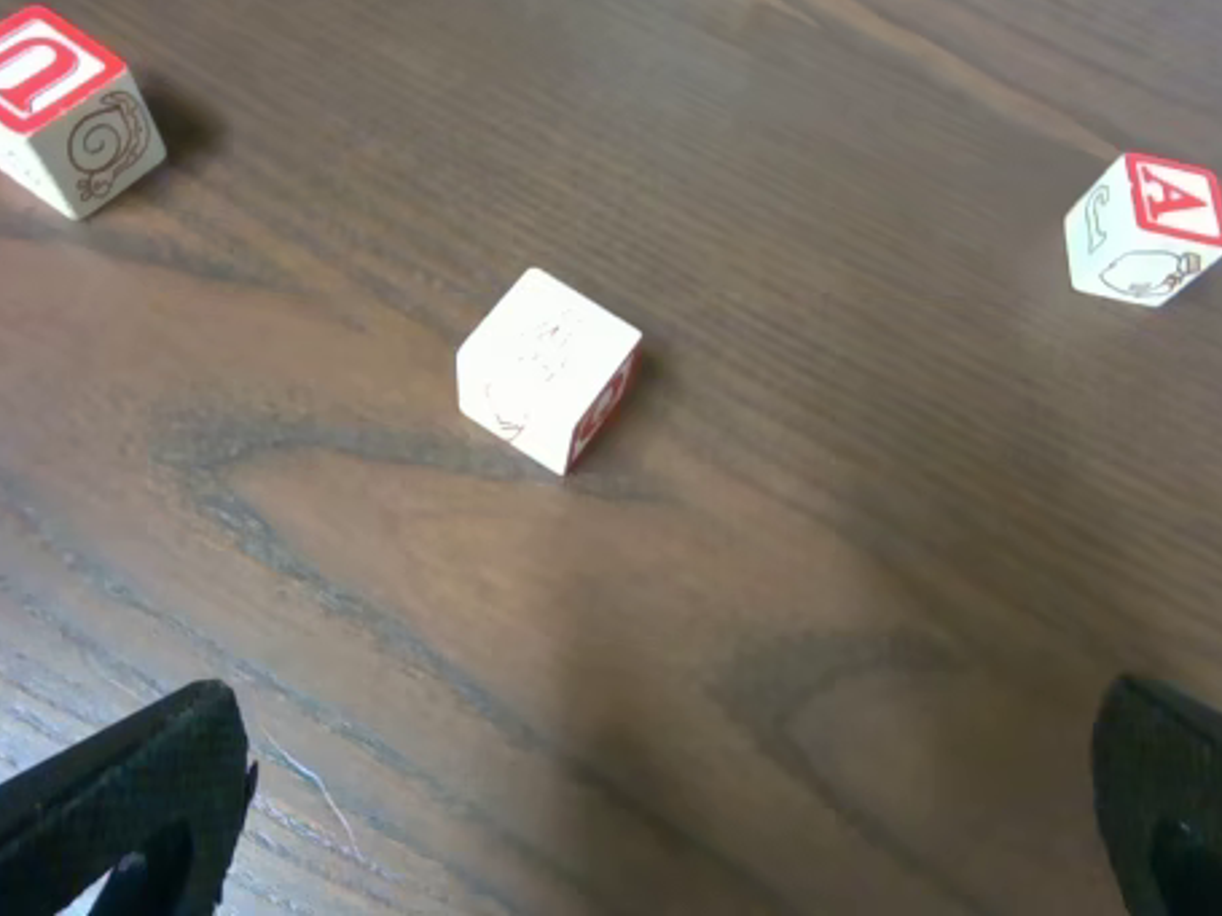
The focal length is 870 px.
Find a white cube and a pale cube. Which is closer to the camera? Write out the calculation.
White cube: pixel (33, 81), depth ≈ 19.5 cm
Pale cube: pixel (1150, 226), depth ≈ 23.9 cm
Compare the depths: 19.5 < 23.9
Answer: white cube
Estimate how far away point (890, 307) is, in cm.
24.6
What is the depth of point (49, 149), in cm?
19.6
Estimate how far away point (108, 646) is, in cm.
17.6
